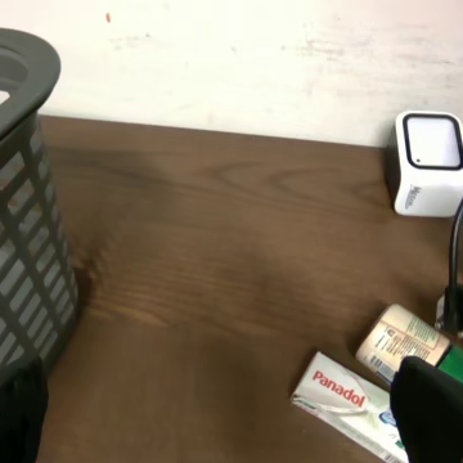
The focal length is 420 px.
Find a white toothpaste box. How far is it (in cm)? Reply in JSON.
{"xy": [335, 394], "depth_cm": 37.1}
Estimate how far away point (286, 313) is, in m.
0.453
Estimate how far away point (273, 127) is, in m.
0.644
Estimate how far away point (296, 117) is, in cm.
62.4
